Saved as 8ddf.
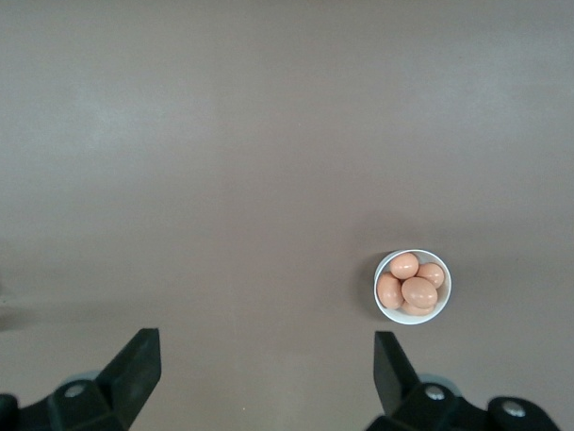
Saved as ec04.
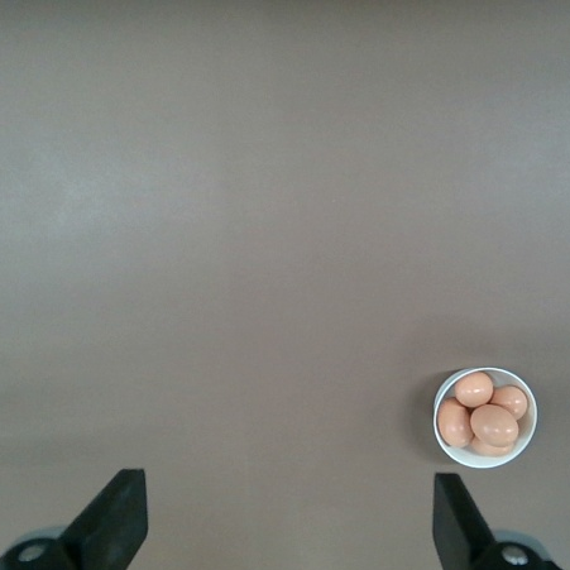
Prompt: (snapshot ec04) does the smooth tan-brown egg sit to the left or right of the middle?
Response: right

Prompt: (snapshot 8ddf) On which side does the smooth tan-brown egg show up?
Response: right

